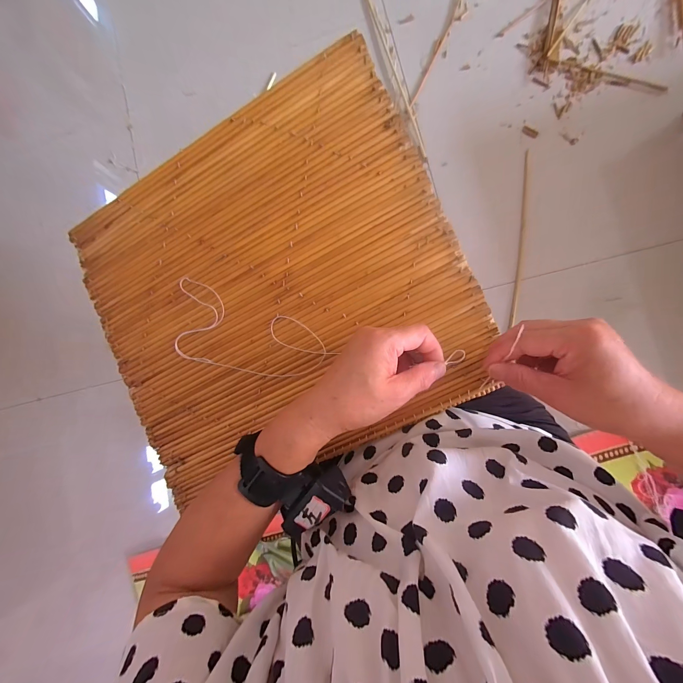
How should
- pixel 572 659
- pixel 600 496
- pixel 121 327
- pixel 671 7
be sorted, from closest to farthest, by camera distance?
pixel 572 659
pixel 600 496
pixel 121 327
pixel 671 7

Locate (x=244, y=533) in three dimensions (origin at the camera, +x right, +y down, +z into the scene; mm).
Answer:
(-86, 170, 257)

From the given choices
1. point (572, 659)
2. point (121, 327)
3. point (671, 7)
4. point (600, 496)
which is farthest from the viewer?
point (671, 7)

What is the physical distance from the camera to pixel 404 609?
0.547 ft

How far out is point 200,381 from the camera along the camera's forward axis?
35.1cm

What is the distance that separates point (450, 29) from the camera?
0.740 m

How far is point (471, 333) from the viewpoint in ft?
1.008

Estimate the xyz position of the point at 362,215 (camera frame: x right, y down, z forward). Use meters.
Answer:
(0.023, -0.137, 0.314)

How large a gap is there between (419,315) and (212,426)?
277 mm

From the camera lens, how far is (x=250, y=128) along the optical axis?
32.8 cm

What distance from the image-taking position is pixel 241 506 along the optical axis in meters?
0.243

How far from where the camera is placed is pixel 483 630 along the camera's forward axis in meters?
0.143

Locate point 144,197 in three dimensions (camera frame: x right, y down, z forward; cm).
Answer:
(-23.9, -17.4, 35.3)

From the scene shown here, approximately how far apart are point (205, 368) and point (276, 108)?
1.007 ft

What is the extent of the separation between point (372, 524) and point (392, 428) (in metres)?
0.103

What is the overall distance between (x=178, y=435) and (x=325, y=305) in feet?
0.802

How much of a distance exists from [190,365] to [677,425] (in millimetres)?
437

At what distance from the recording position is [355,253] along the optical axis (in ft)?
1.039

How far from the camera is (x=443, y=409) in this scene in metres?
0.320

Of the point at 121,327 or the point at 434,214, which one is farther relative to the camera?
the point at 121,327

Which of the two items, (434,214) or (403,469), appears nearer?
(403,469)

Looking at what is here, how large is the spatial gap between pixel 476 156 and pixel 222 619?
93.4 centimetres

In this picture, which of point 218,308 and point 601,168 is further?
point 601,168
